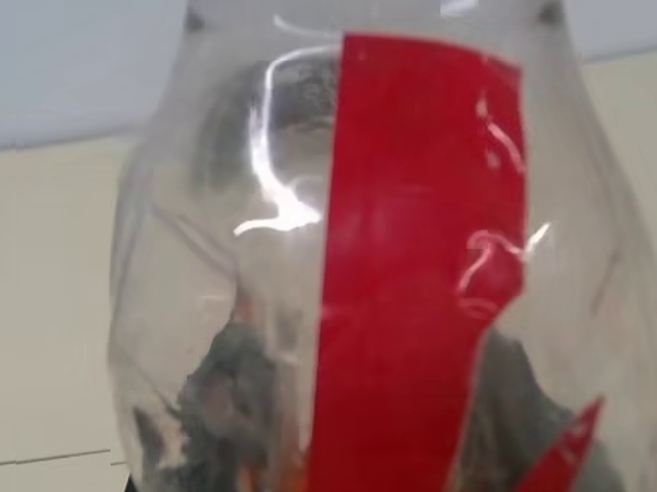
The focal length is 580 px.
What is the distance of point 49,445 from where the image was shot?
9.87 inches

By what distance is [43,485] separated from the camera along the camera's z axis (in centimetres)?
23.2

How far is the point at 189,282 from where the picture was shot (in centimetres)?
20.6

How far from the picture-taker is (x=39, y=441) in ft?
0.835
